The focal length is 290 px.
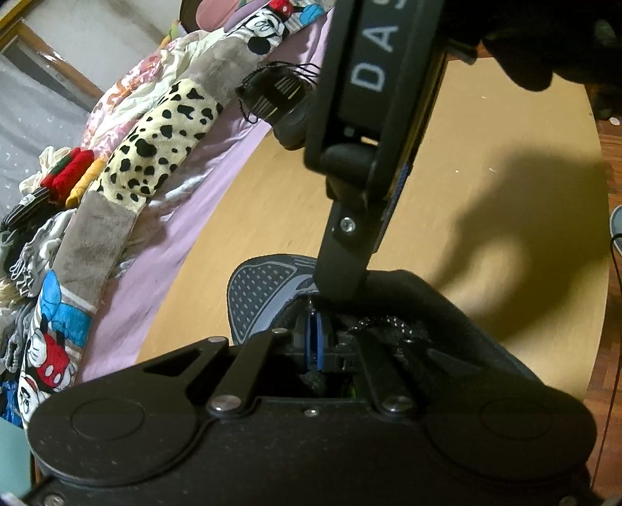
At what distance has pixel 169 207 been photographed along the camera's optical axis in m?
0.486

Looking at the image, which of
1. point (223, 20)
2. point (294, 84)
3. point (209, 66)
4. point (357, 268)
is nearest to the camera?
point (357, 268)

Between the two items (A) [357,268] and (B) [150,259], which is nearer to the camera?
(A) [357,268]

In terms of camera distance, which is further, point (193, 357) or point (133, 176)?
point (133, 176)

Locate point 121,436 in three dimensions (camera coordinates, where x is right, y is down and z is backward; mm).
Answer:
(-37, 36, -38)

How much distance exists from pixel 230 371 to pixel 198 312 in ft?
0.976

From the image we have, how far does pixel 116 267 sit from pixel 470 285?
51.5 cm

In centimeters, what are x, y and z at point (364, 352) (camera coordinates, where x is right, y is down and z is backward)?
(1.7, 3.2, -8.7)

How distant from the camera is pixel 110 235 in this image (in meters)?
0.411

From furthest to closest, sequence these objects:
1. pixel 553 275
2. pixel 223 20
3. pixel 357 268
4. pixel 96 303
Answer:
pixel 223 20
pixel 96 303
pixel 553 275
pixel 357 268

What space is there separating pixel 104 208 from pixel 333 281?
1.562 feet

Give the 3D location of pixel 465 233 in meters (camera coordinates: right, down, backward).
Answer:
(0.111, -0.013, -0.190)

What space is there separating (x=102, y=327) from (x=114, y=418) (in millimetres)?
499

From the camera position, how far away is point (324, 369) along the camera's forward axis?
99 mm

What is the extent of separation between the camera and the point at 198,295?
1.185 feet

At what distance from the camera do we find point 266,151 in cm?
45.6

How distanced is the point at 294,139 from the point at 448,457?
0.395 metres

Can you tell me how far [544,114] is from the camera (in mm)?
182

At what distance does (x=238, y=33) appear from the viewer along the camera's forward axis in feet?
1.753

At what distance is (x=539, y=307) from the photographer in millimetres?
133

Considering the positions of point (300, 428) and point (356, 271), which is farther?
point (356, 271)

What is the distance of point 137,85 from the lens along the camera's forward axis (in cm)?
109.3

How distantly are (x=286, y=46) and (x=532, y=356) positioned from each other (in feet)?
2.576
